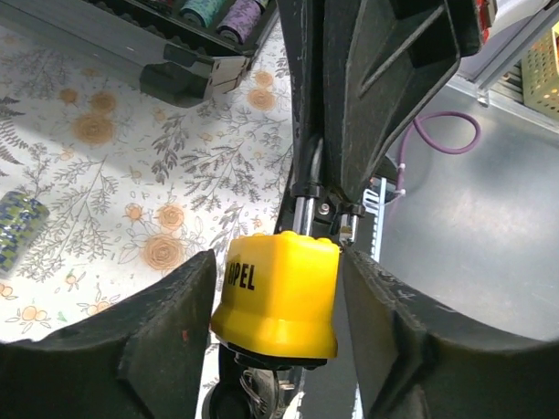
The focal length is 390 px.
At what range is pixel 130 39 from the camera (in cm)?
31.0

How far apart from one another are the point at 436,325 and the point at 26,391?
67 mm

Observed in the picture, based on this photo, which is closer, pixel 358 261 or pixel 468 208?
pixel 358 261

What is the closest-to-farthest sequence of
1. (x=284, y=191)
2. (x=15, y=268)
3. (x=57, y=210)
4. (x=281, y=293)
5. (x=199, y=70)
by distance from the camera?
1. (x=281, y=293)
2. (x=199, y=70)
3. (x=15, y=268)
4. (x=57, y=210)
5. (x=284, y=191)

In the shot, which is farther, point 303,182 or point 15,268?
point 15,268

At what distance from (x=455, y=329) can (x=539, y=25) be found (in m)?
0.72

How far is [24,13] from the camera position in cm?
30.9

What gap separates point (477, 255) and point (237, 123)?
0.37 meters

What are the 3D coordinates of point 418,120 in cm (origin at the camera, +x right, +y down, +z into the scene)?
(21.8, -13.8, 60.8)

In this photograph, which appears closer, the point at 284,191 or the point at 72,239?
the point at 72,239

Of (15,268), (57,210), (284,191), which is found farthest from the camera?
(284,191)

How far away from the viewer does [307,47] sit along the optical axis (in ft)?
0.42

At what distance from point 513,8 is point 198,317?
0.43 meters

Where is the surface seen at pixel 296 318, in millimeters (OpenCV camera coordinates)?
(5, 30, 108)

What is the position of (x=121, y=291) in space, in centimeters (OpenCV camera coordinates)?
(-15.2, 8.0, 38.2)

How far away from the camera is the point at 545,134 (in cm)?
70.1

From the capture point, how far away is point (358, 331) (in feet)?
0.39

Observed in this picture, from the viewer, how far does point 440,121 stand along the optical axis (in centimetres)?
63.5

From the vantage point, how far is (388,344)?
0.08 meters

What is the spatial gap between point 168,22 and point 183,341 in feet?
1.60

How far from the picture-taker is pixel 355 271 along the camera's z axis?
123 millimetres

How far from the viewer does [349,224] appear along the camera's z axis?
5.40 inches

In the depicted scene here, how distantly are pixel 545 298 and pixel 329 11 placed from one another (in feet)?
1.85
